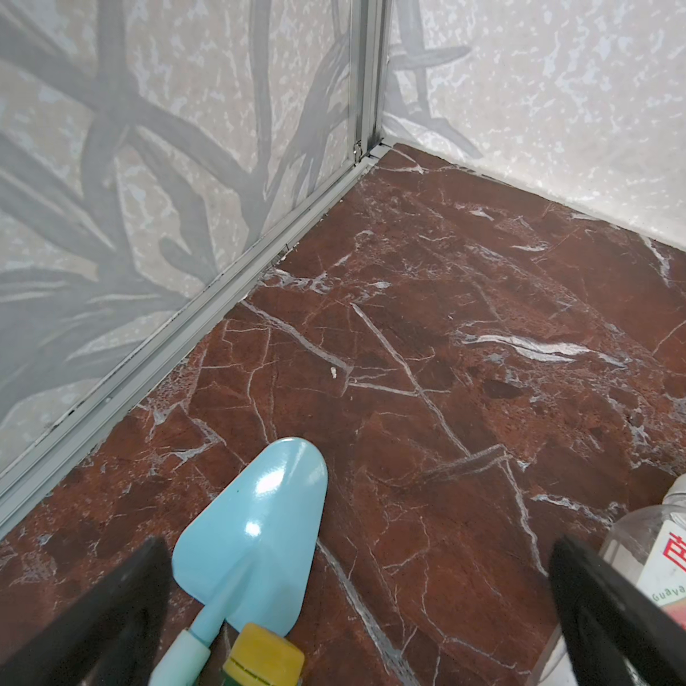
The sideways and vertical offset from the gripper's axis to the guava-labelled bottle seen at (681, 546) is 154 mm right and 76 mm down.
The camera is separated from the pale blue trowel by 204 mm.
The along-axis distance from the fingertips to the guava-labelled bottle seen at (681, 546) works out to 60 mm.
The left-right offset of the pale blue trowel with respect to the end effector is 61 mm left.
